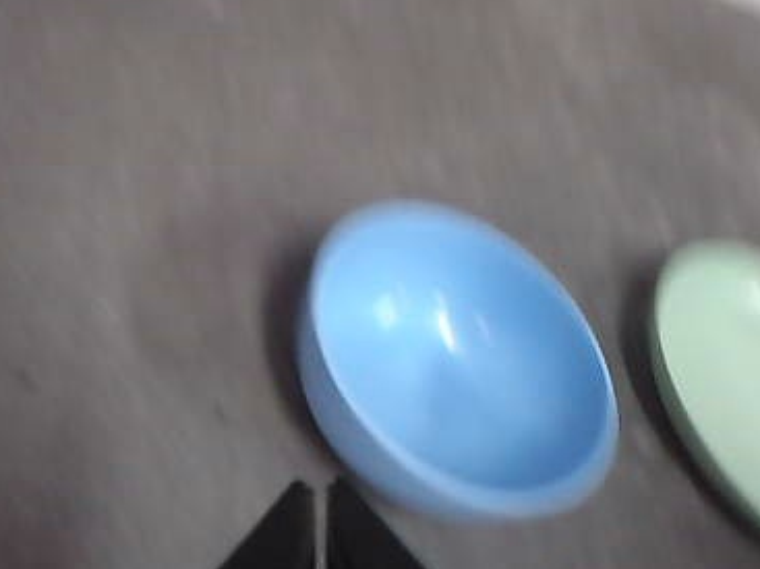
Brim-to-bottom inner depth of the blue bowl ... 4.7 centimeters
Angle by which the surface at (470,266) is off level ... 63 deg
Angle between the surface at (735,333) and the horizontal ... 1 deg
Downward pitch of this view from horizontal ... 43 deg
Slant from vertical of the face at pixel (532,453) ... 30 deg
